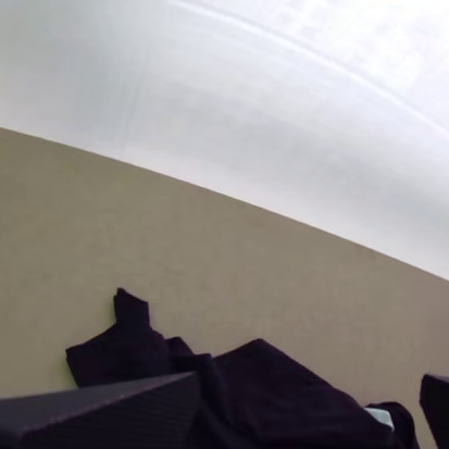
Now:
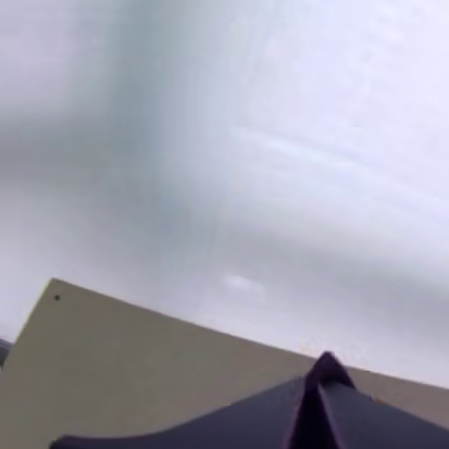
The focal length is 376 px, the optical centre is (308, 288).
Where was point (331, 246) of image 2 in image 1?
[240, 89]
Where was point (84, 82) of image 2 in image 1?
out of view
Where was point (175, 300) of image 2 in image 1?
[97, 151]
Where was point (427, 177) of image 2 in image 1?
[326, 30]
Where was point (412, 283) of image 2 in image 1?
[312, 130]
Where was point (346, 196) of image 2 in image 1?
[256, 42]
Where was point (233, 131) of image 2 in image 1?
out of view
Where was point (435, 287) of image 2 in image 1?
[333, 136]
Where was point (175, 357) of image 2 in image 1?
[94, 186]
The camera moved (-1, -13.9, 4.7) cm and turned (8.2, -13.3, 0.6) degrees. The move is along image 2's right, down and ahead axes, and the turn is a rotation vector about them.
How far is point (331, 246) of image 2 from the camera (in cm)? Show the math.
Match in image 1: (240, 89)
Lens distortion: too large to triangulate
Estimated depth ≈ 40.7 cm
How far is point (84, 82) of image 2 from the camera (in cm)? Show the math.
Match in image 1: out of view, so can't triangulate
Estimated depth ≈ 26.4 cm
